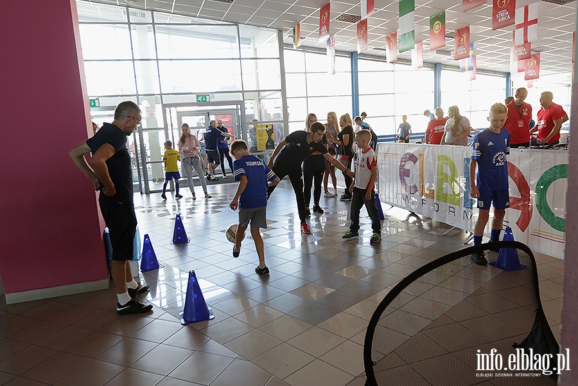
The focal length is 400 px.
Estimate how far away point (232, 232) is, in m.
5.355
